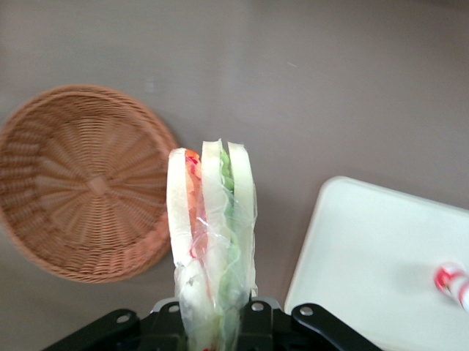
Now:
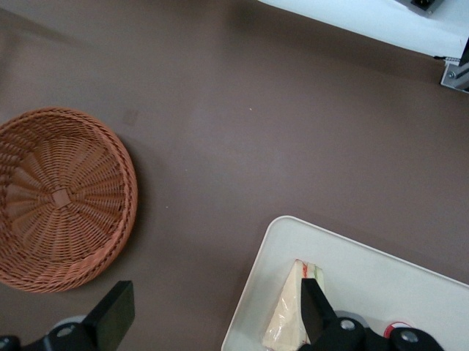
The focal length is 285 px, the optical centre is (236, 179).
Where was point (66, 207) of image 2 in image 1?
[106, 194]
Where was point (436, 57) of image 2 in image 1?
out of view
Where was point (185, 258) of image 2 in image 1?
hidden
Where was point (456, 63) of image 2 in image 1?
out of view
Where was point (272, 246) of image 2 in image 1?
[326, 209]
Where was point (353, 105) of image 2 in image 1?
[405, 49]
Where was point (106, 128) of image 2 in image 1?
[138, 104]
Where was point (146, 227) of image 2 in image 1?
hidden
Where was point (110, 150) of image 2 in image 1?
[143, 127]
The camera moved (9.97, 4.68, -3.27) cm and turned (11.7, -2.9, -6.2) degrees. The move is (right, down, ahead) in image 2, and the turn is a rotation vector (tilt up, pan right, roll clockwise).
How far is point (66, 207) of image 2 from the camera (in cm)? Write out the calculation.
Same point in image 1: (106, 194)
Lens distortion: small
Without the rotation = (106, 194) rotated by (-11.7, 2.9, 6.2) degrees = (116, 239)
Disparity in x = 116 - 66 = 50 px
Pixels from centre = 116 - 236 = -120 px
Depth = (focal length * move right - pixels from centre * move ahead) / disparity = (285 * 9.97 - (-120) * (-3.27)) / 50 = (2841.45 - 392.4) / 50 = 2449.05 / 50 = 49.0 cm
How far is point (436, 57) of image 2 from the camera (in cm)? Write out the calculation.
Same point in image 1: out of view, so can't triangulate
Estimated depth: about 48.1 cm
